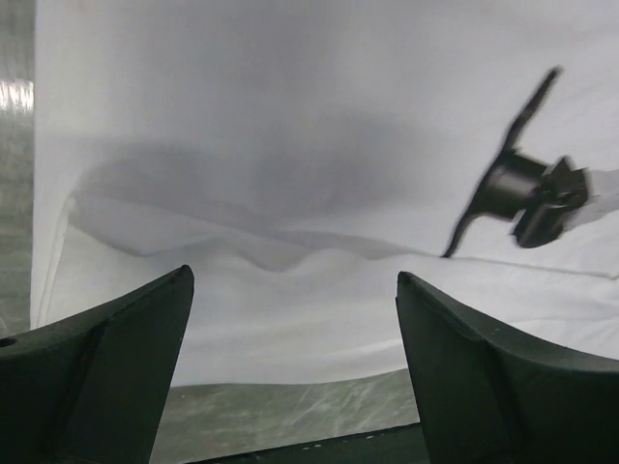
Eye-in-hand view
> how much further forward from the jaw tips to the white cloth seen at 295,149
48 mm in the pointing direction.
